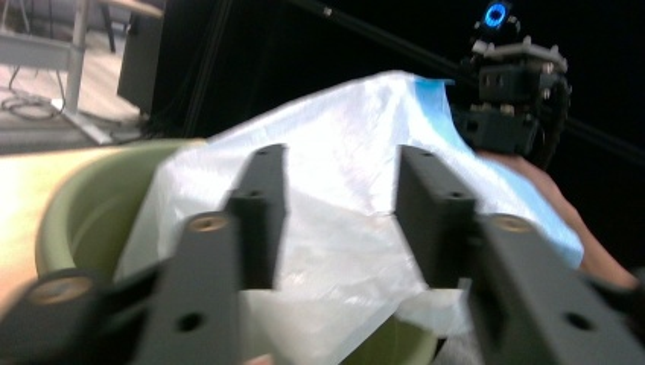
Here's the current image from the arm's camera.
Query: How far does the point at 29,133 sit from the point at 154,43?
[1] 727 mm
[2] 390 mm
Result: 1
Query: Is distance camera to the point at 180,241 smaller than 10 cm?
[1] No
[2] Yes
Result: 2
